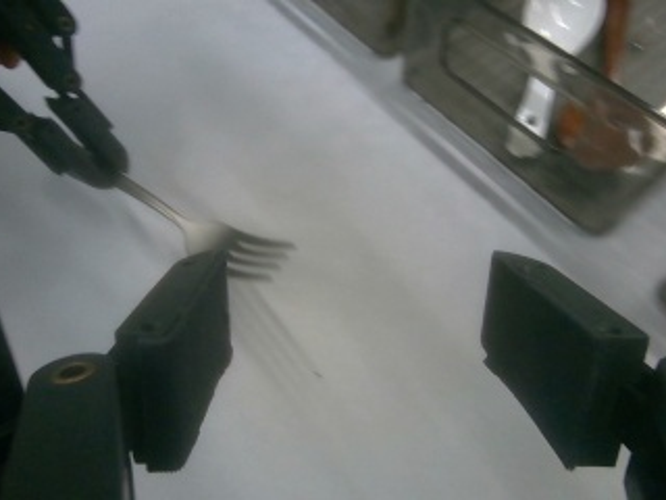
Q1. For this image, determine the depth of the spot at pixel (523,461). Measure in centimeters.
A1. Roughly 18.4 centimeters from the viewpoint.

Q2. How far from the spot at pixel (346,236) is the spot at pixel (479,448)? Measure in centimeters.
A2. approx 11.4 centimeters

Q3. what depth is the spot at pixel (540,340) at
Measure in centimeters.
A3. I'd estimate 8.2 centimeters.

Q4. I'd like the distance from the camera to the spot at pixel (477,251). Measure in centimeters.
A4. 22.9 centimeters.

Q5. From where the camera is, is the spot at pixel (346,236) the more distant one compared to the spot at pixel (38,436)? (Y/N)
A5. Y

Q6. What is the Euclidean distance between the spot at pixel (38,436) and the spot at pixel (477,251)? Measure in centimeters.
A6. Somewhere around 20.8 centimeters.

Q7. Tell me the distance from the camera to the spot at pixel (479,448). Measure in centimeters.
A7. Close to 18.7 centimeters.

